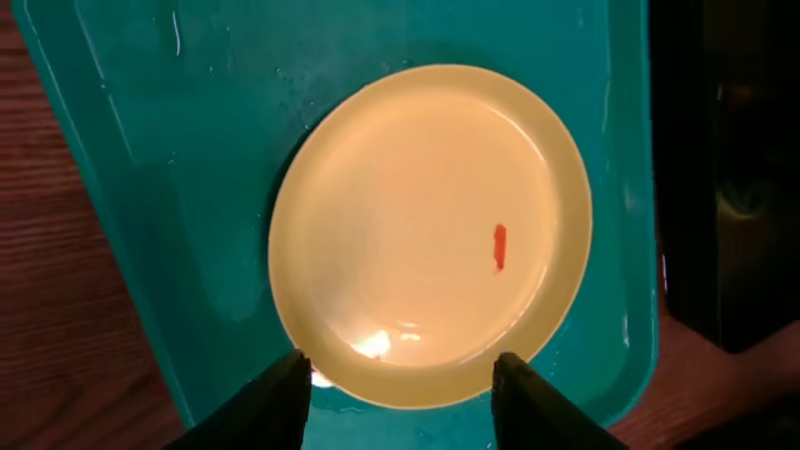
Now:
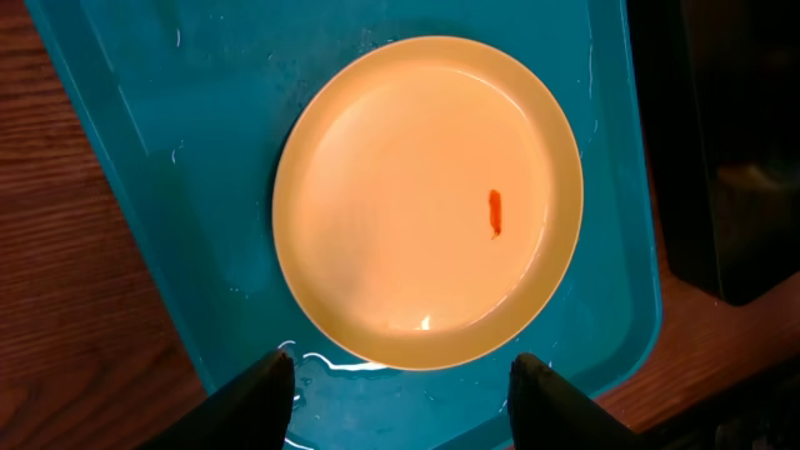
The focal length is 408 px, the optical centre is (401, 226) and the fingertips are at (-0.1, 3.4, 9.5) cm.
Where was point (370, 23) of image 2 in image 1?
[386, 43]
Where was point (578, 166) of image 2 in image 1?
[588, 205]
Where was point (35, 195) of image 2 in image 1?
[8, 207]
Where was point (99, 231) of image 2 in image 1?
[77, 249]
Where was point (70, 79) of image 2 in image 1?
[55, 87]
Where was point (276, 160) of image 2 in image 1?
[277, 183]
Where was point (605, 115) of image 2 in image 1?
[617, 152]
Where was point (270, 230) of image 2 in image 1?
[265, 256]
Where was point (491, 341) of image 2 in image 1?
[485, 381]
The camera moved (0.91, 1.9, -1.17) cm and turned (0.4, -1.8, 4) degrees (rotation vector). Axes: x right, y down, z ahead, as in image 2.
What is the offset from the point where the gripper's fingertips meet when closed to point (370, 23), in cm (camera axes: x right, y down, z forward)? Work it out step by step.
Match in image 1: (386, 43)
Lens distortion: small
Corrected for the turn = (386, 43) rotated by (-0.4, 1.8, -4) degrees = (386, 48)
Parallax in y = 48 − 23 = 25 px
Pixels from centre = 48 − 226 = -178 px
Depth = (focal length × move down − pixels from centre × move ahead) ÷ parallax = (408 × 1.9 − (-178) × (-1.17)) ÷ 25 = (775.2 − 208.26) ÷ 25 = 566.94 ÷ 25 = 22.7 cm
Right of the camera = (x − centre x) × depth ÷ focal length = (370 − 401) × 22.7 ÷ 408 = -1.7 cm
Down from the camera = (y − centre y) × depth ÷ focal length = (23 − 226) × 22.7 ÷ 408 = -11.3 cm
From the fingertips = (right, down, depth) − fingertips = (-1.7, -11.3, 22.7) − (-0.1, 3.4, 9.5) = (-1.6, -14.7, 13.2) cm
Between the fingers? no
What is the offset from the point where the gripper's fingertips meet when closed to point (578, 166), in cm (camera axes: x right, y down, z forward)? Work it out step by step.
Match in image 1: (588, 205)
Lens distortion: small
Corrected for the turn = (588, 205) rotated by (-0.4, 1.8, -4) degrees = (602, 194)
Parallax in y = 194 − 166 = 28 px
Pixels from centre = 194 − 226 = -32 px
Depth = (focal length × move down − pixels from centre × move ahead) ÷ parallax = (408 × 1.9 − (-32) × (-1.17)) ÷ 28 = (775.2 − 37.44) ÷ 28 = 737.76 ÷ 28 = 26.3 cm
Right of the camera = (x − centre x) × depth ÷ focal length = (578 − 401) × 26.3 ÷ 408 = 11.4 cm
Down from the camera = (y − centre y) × depth ÷ focal length = (166 − 226) × 26.3 ÷ 408 = -3.9 cm
From the fingertips = (right, down, depth) − fingertips = (11.4, -3.9, 26.3) − (-0.1, 3.4, 9.5) = (11.5, -7.3, 16.8) cm
Between the fingers? no
